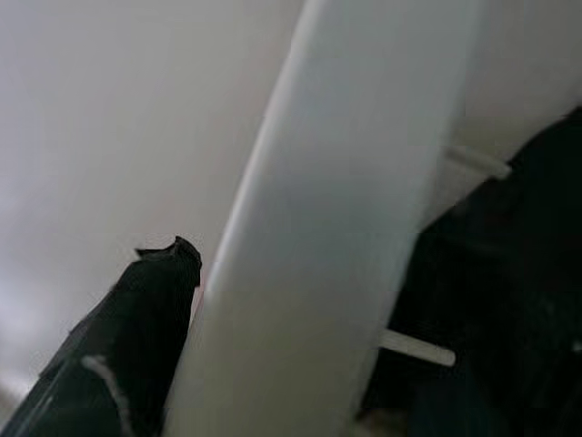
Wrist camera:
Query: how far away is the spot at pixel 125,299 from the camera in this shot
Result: Approx. 6.5 centimetres.
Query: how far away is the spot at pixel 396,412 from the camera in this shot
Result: Approx. 75.1 centimetres.
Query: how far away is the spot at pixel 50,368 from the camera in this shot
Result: Approx. 6.2 centimetres.
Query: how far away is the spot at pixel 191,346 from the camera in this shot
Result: Approx. 6.5 centimetres.
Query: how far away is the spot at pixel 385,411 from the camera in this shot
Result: Approx. 75.7 centimetres.
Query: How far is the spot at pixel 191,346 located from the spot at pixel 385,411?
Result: Approx. 80.8 centimetres.
